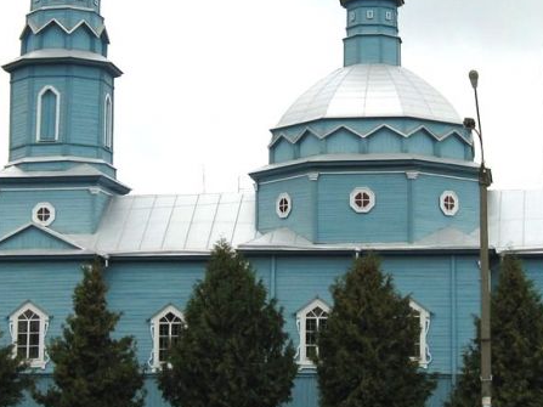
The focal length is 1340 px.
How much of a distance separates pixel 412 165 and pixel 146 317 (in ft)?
25.9

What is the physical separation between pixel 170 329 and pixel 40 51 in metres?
8.34

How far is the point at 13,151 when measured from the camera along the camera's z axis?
36.5 meters

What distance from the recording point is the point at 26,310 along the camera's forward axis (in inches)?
1367

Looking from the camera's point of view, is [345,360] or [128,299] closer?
[345,360]

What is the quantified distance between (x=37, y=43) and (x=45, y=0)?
118cm

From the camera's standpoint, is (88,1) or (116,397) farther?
(88,1)

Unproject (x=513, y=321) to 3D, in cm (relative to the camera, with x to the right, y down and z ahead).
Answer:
(526, 256, 2917)

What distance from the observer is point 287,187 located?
114ft

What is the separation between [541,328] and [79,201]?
1316cm

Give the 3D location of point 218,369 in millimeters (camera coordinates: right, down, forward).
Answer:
(-1168, 3638, 29421)

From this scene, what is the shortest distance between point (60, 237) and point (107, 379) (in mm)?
5624

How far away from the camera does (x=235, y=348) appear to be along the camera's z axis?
29.6 meters

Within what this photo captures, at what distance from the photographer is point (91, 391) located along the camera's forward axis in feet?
99.7

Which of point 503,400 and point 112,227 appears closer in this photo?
point 503,400

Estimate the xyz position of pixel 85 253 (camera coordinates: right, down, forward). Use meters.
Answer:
(-4.77, 1.28, 34.50)

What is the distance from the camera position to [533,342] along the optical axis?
29.2 m

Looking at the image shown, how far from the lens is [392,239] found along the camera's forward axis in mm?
33458

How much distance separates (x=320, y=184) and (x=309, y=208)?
2.26 ft

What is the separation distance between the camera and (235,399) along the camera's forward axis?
97.0 ft

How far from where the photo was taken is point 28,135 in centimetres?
3621
